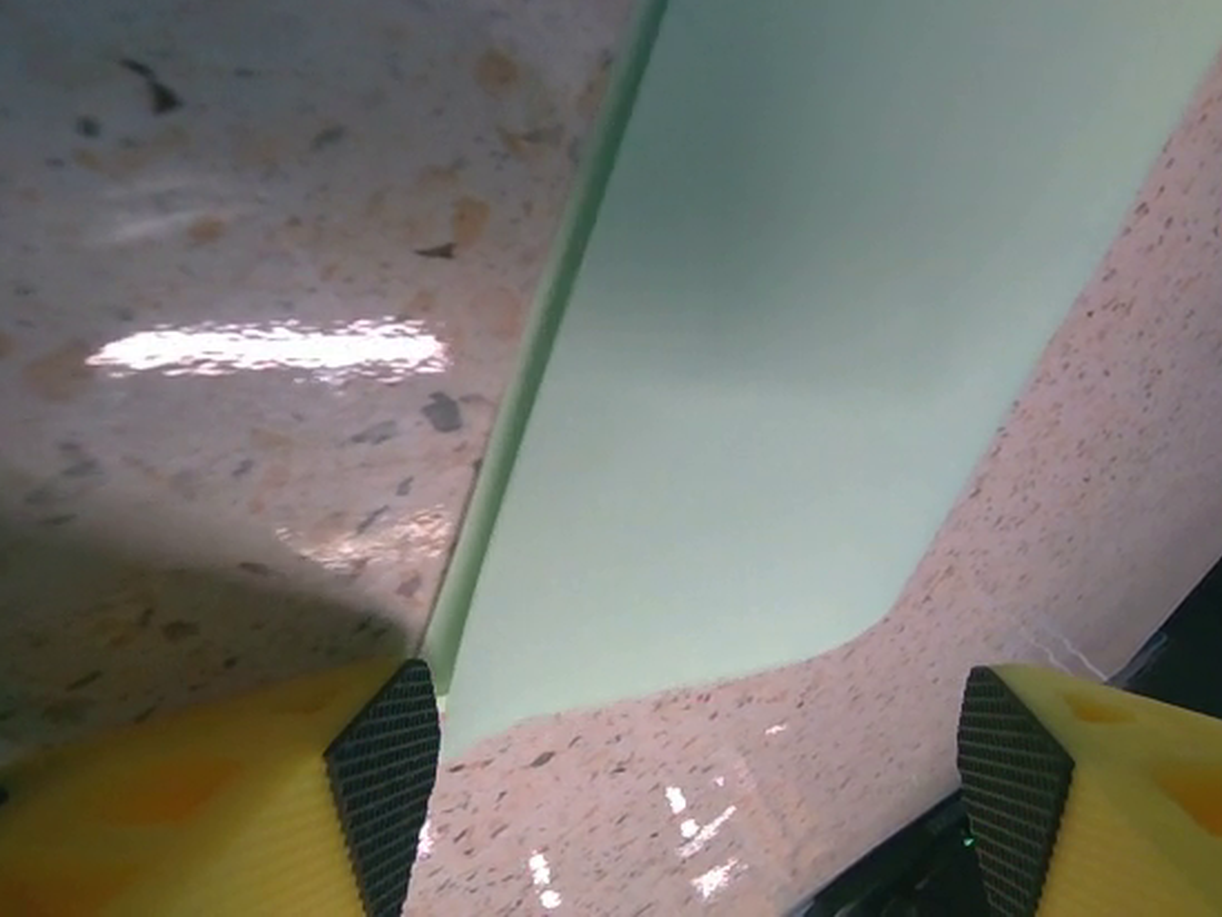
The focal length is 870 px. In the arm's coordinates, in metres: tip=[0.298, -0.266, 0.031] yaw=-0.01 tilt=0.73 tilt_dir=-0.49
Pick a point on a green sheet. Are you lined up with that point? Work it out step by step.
Green sheet: pixel (931, 58)
Spot straight below the gripper: (592, 570)
Error right in the image ≈ 0.045 m
Error up in the image ≈ 0.051 m
Image right, in the arm's axes = (cos(yaw), sin(yaw)) = (cos(-0.01), sin(-0.01)) = (1.000, -0.010)
Image up, in the arm's axes = (-sin(yaw), cos(yaw)) = (0.010, 1.000)
Move = error right × image right + error up × image up = 0.045 × (1.000, -0.010) + 0.051 × (0.010, 1.000) = (0.046, 0.051) m
Target = tip + move = (0.298, -0.266) + (0.046, 0.051) = (0.344, -0.215) m
Length of the move = √(0.046² + 0.051²) = 0.069 m
Lined up (within 0.02 m)? 0.069 ≥ 0.02, so no
